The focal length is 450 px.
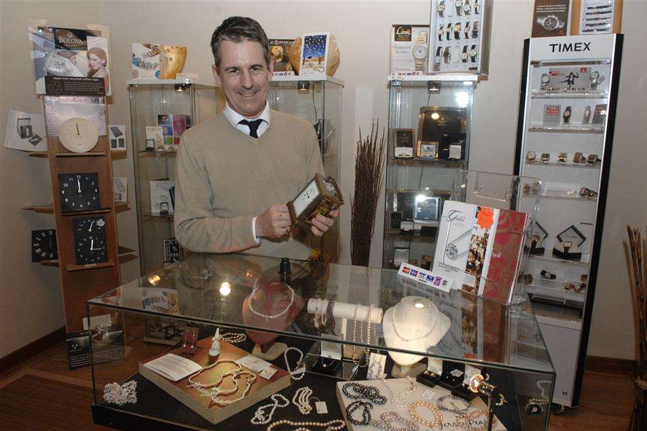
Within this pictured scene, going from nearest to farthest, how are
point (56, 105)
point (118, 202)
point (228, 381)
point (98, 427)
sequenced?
point (228, 381) → point (98, 427) → point (56, 105) → point (118, 202)

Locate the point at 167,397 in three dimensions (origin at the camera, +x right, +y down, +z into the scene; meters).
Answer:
(-0.48, 0.56, 1.38)

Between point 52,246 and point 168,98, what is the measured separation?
5.22 ft

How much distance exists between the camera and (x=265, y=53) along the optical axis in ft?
7.16

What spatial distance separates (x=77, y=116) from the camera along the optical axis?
11.4 ft

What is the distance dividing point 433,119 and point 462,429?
269 cm

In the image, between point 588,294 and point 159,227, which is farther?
point 159,227

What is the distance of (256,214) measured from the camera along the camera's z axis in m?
2.26

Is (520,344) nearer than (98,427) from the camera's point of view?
Yes

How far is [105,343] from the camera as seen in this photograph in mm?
1423

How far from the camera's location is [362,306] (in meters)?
1.41

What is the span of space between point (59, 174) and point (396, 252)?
2.75m

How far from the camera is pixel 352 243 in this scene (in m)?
3.80

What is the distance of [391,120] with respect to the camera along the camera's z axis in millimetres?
3529

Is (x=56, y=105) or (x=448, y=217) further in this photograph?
(x=56, y=105)

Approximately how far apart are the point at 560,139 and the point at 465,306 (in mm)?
2354

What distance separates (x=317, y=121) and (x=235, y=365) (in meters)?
2.50

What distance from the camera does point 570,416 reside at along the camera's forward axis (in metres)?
3.15

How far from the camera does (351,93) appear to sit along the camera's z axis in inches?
156

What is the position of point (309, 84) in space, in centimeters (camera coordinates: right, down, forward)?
(-11, -104, 358)

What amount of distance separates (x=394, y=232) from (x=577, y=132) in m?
1.50

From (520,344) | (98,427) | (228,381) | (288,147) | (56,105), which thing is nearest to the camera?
(520,344)

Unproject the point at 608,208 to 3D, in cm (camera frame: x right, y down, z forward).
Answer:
(224, -5, 353)
